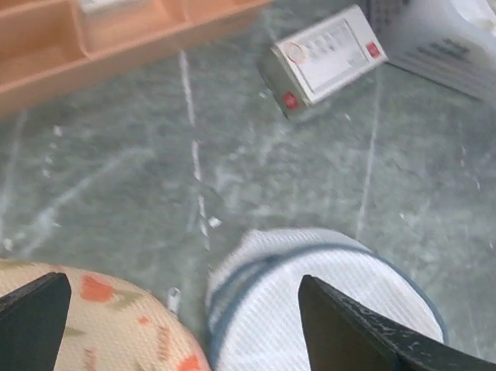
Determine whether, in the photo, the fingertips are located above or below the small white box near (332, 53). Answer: below
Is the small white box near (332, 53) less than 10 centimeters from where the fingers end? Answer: no
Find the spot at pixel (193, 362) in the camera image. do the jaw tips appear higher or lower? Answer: higher
